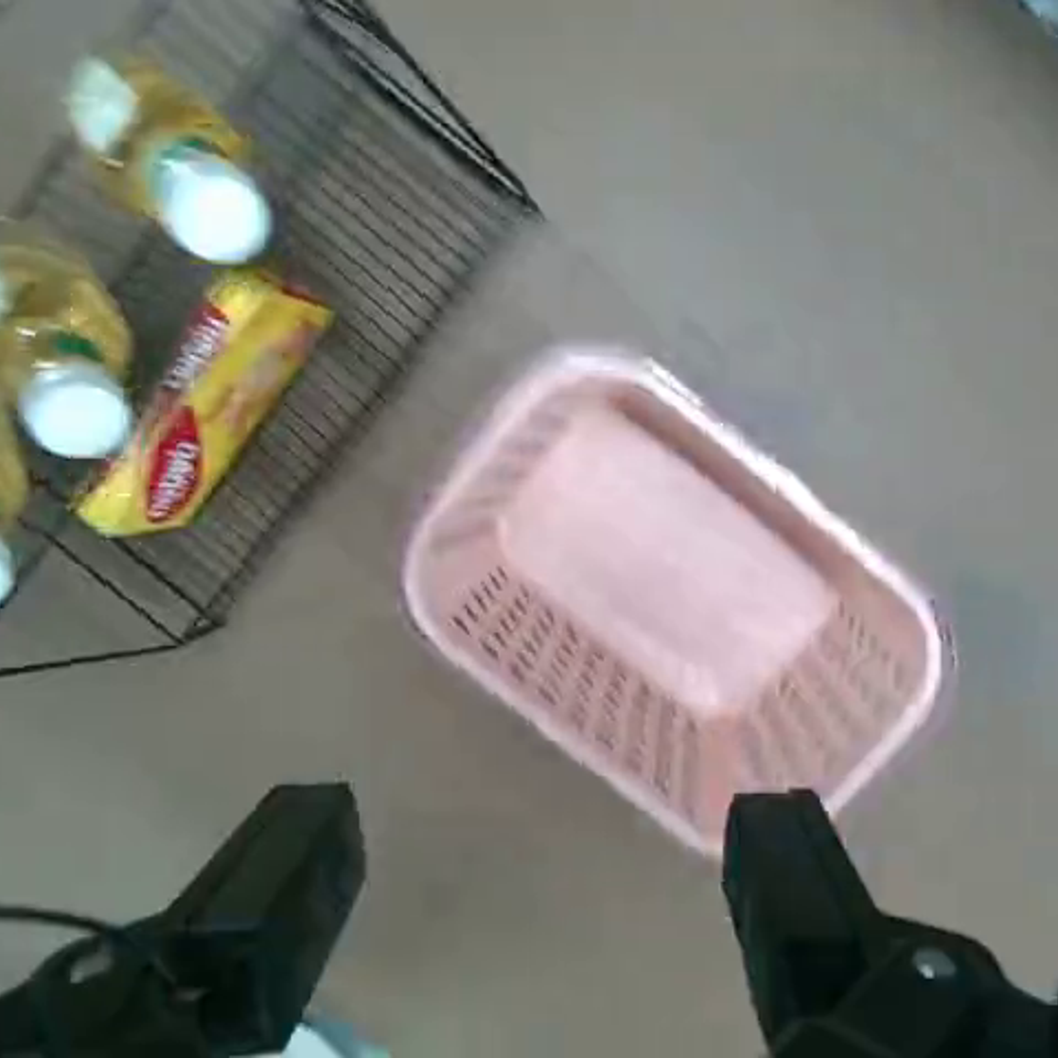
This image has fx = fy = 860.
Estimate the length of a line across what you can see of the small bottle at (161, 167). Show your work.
Physical span ≈ 5.9 cm
Edges: (132, 205), (209, 106)
Span in the image = sqrt((209 - 132)^2 + (205 - 106)^2) = 125 px
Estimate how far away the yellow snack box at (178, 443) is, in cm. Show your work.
Physical span ≈ 20.2 cm
Edges: (120, 534), (283, 283)
Span in the image = sqrt((283 - 120)^2 + (534 - 283)^2) = 299 px
Depth = focal length * physical span / span in the image = 860 * 20.2 / 299 = 58.1 cm
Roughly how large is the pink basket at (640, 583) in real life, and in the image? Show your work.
Physical span ≈ 28.5 cm
Edges: (470, 445), (874, 773)
Span in the image = sqrt((874 - 470)^2 + (773 - 445)^2) = 520 px
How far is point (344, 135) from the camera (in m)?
0.601
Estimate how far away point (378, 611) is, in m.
0.652
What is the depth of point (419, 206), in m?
0.606
